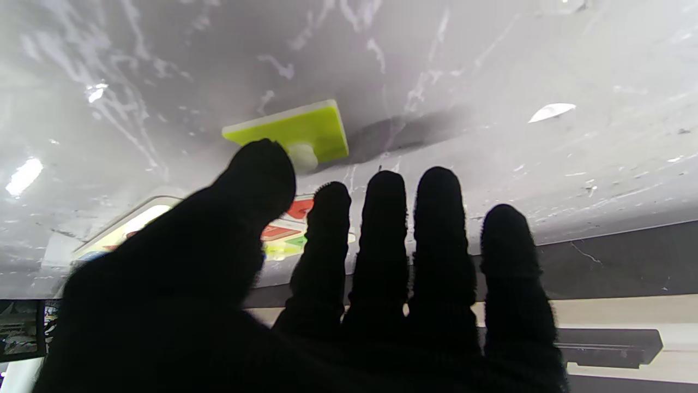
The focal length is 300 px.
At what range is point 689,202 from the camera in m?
0.279

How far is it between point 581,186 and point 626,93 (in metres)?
0.119

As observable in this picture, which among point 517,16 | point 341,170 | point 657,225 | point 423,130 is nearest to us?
point 517,16

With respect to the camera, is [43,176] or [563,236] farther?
[563,236]

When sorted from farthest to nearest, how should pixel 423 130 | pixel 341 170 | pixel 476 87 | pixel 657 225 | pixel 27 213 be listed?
pixel 657 225 > pixel 27 213 > pixel 341 170 > pixel 423 130 > pixel 476 87

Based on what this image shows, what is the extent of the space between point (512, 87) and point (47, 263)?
0.493 m

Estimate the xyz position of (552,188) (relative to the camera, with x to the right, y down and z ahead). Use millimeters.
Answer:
(143, -3, 211)

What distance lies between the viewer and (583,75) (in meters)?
0.103

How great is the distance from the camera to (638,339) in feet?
1.240

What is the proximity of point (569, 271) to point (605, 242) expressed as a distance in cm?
6.2

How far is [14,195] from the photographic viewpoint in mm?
161

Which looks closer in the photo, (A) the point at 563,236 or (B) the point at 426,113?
(B) the point at 426,113

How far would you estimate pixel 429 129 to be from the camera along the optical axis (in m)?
0.128

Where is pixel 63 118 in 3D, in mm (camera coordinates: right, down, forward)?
(-102, -26, 104)

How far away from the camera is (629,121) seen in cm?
13.4

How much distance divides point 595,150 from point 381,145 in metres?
0.121

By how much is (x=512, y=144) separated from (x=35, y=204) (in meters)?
0.274

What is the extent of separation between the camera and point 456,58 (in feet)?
0.300

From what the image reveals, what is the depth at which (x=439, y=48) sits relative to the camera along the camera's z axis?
87 millimetres

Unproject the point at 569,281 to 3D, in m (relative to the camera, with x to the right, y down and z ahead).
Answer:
(0.318, 0.131, 0.431)

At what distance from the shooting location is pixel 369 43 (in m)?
0.084

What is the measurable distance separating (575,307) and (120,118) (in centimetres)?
54.8

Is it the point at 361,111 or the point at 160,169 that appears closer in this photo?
the point at 361,111
